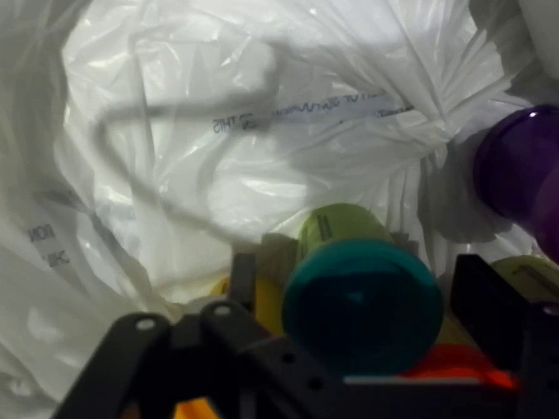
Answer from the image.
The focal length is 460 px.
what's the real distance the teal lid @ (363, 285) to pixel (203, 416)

70 millimetres

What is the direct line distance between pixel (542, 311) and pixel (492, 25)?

100 millimetres

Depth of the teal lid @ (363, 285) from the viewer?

141 millimetres

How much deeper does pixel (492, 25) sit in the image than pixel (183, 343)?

50 millimetres

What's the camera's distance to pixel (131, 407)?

87 millimetres

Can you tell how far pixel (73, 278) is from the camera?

179 millimetres

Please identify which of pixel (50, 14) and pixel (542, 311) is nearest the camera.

pixel (542, 311)

